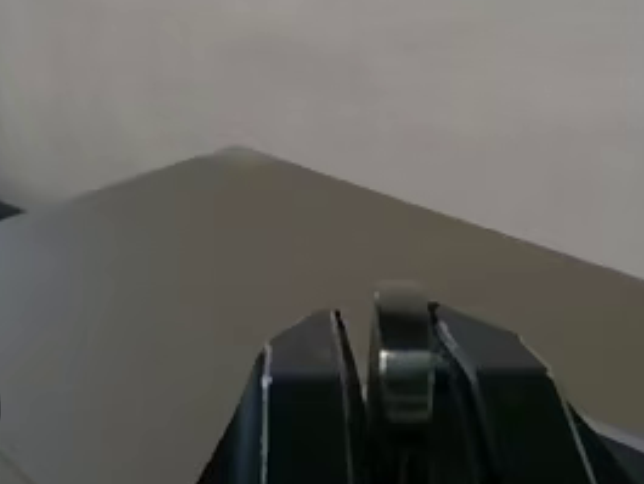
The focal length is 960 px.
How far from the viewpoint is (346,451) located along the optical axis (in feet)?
0.223

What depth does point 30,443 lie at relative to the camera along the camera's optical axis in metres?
0.485

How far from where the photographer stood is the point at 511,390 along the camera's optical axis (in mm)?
76

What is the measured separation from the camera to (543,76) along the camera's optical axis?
829 millimetres

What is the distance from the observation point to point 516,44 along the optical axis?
83.8 cm

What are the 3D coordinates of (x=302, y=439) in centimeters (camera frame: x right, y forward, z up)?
(-0.1, 6.9, -1.4)

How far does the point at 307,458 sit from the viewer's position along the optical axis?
0.221 feet

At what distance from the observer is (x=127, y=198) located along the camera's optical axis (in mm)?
805

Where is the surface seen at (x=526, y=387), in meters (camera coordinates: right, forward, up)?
(0.016, 0.076, -0.011)

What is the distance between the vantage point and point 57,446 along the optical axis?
485mm

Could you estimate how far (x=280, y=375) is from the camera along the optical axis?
77mm
